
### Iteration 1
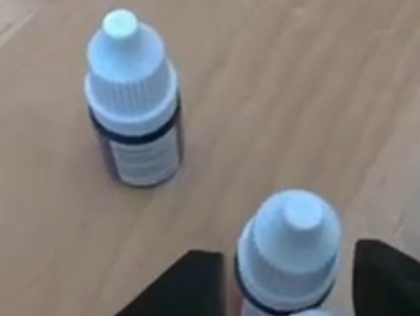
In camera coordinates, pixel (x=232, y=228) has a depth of 0.148 m.
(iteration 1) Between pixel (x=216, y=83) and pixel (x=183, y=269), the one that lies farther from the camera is pixel (x=216, y=83).

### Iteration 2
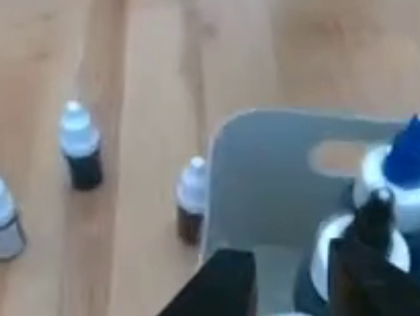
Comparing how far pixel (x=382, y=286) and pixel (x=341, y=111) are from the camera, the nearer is pixel (x=382, y=286).

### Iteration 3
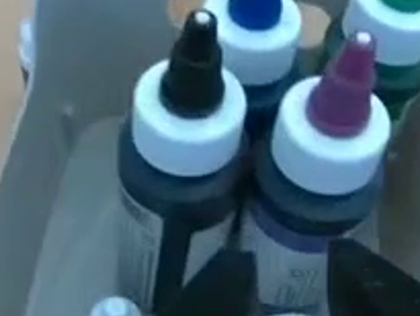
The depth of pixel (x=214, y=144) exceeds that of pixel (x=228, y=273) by 0.066 m.
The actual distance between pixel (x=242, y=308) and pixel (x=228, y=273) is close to 0.011 m.
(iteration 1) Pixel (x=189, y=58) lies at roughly 0.169 m from the camera.
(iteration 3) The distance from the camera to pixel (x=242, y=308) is 0.080 m.

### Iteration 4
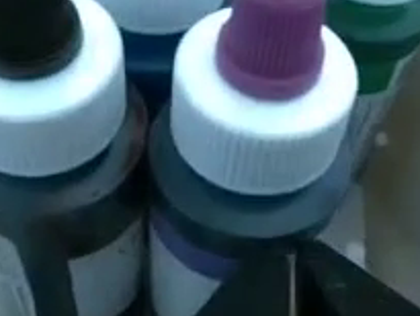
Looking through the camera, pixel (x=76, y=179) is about 0.104 m away.
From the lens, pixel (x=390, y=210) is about 0.181 m away.
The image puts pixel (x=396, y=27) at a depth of 0.130 m.
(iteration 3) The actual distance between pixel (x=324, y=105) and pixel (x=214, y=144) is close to 0.027 m.
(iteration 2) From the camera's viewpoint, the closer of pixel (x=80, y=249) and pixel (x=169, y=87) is pixel (x=80, y=249).
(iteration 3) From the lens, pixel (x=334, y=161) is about 0.153 m away.
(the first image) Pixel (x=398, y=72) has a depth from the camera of 0.167 m.
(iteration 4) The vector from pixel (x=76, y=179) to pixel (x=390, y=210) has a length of 0.104 m.
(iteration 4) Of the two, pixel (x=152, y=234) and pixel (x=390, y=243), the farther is pixel (x=390, y=243).
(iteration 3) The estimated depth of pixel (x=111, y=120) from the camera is 0.274 m.
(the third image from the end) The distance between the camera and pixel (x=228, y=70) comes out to 0.406 m.
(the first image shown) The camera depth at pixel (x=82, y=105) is 0.162 m.
